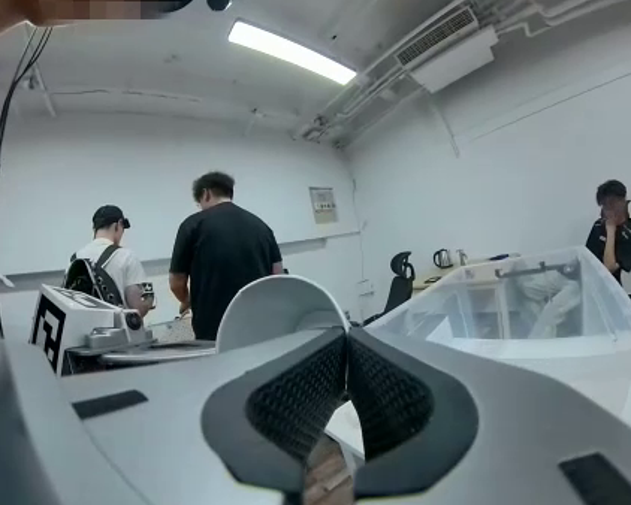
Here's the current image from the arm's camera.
How far is it from point [248, 200] over to point [355, 193] (centimetres)?
Answer:
approx. 187 centimetres
Need depth of point [248, 200] from the camera. Report lengths in centimetres.
Answer:
approx. 280 centimetres
What distance is point [331, 244] from the camera at (centimetres)?
Answer:
approx. 348 centimetres
